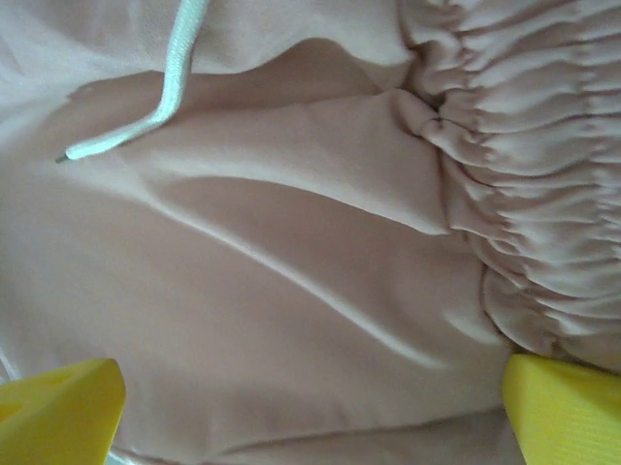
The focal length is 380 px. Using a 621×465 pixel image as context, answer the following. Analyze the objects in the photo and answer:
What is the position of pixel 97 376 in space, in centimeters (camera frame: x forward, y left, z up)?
(8.4, 4.6, -3.2)

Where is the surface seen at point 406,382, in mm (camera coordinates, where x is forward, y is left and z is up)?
(117, -31, -46)

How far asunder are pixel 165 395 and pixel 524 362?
144 millimetres

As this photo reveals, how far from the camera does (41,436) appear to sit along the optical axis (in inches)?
2.64

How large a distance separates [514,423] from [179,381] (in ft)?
0.428

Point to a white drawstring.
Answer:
(165, 87)

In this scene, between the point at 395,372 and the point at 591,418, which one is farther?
the point at 395,372

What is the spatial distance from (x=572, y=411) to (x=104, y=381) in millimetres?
97

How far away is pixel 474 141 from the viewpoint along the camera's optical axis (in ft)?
0.279

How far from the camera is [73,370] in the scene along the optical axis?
84 mm

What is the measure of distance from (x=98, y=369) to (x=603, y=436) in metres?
0.099

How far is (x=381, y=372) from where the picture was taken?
0.120m

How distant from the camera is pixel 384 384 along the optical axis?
0.395 ft

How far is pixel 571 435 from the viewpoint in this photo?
0.232ft

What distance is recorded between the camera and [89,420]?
81 millimetres

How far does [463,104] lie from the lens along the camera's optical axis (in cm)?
8.4

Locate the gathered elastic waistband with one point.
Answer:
(524, 195)
